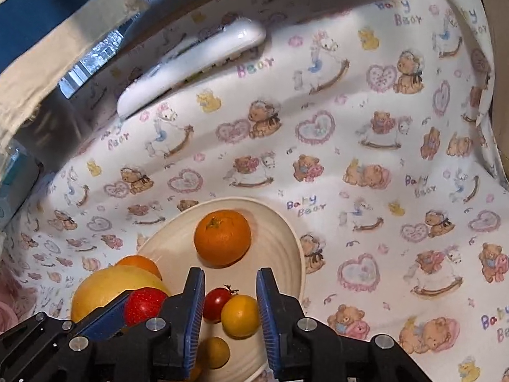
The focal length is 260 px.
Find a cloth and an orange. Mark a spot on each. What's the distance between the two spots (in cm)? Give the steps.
Cloth: at (376, 155), depth ≈ 21.0 cm
Orange: at (223, 237), depth ≈ 20.9 cm
Offset across the image ≈ 16.1 cm
Depth offset = 21.0 - 20.9 = 0.1 cm
Straight-line distance = √(offset across the image² + depth offset²) = √(16.1² + 0.1²) = 16.1 cm
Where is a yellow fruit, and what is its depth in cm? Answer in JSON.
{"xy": [239, 316], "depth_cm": 16.1}
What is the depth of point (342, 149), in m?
0.216
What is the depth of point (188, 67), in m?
0.161
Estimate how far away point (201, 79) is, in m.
0.172
